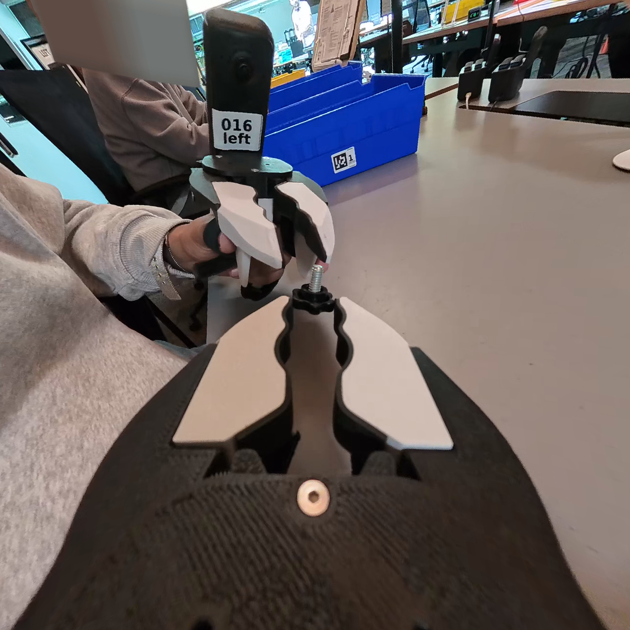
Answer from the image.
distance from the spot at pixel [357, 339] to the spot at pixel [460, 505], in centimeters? The distance is about 5.7 centimeters.
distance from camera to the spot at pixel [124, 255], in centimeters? It's about 29.2 centimeters away.
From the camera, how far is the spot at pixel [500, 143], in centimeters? I'd say 40.9 centimeters.
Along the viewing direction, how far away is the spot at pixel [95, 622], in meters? Maybe 0.037 meters.
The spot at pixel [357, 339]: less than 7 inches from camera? Yes.
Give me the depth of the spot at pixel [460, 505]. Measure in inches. Roughly 2.0 inches.
